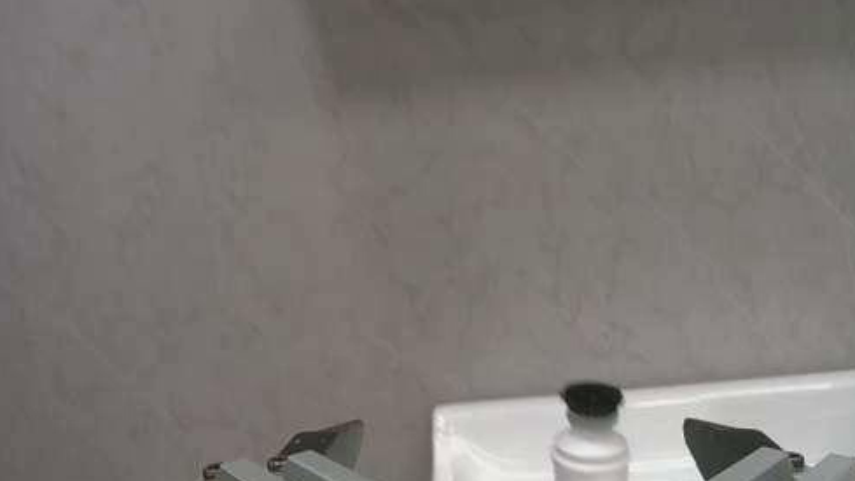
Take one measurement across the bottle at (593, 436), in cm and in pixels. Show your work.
Physical size: about 3.4 cm
Edge pixels: (556, 436), (623, 436)
Size in the image = 623 - 556 = 67 px
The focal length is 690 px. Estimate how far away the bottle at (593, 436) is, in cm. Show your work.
Depth = focal length * physical size / size in the image = 690 * 3.4 / 67 = 35.0 cm
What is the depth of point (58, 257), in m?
0.520
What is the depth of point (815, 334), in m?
0.545
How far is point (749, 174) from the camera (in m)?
0.516
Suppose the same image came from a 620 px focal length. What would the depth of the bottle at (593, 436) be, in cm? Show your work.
Depth = focal length * physical size / size in the image = 620 * 3.4 / 67 = 31.5 cm
